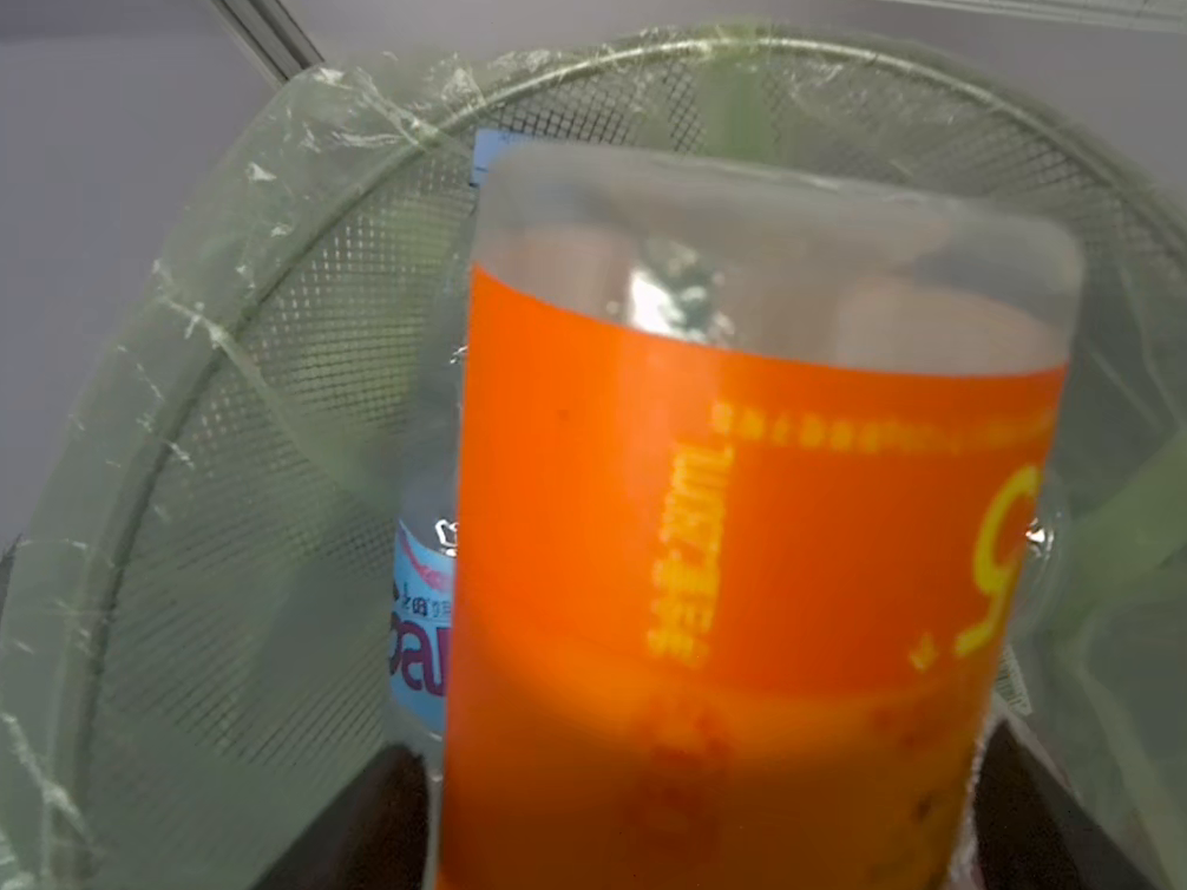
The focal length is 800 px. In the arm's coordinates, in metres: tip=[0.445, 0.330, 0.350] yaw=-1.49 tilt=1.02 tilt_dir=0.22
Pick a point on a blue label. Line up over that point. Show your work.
Blue label: pixel (423, 565)
Spot straight below the gripper: (690, 790)
Error right in the image ≈ -0.098 m
Error up in the image ≈ 0.057 m
Image right, in the arm's axes = (cos(yaw), sin(yaw)) = (cos(-1.49), sin(-1.49)) = (0.081, -0.997)
Image up, in the arm's axes = (-sin(yaw), cos(yaw)) = (0.997, 0.081)
Move = error right × image right + error up × image up = -0.098 × (0.081, -0.997) + 0.057 × (0.997, 0.081) = (0.049, 0.102) m
New position = tip + move = (0.445, 0.330) + (0.049, 0.102) = (0.494, 0.432) m
Length of the move = √(0.049² + 0.102²) = 0.113 m
Lined up to begin with (within 0.02 m)? 0.113 ≥ 0.02, so no
